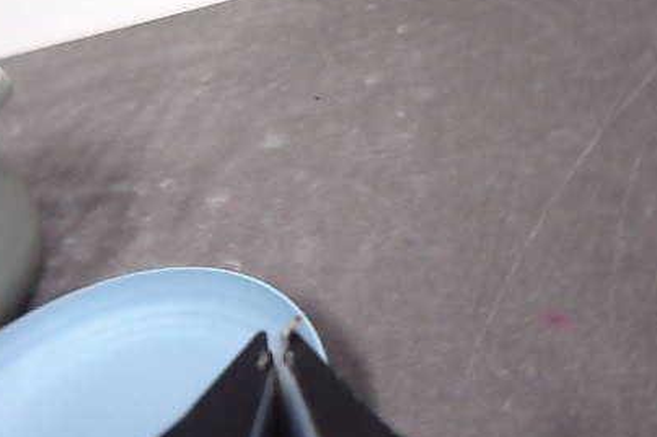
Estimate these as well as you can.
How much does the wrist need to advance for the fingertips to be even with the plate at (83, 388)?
6.3 inches.
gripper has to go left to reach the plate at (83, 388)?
Yes
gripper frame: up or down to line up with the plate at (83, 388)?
Down.
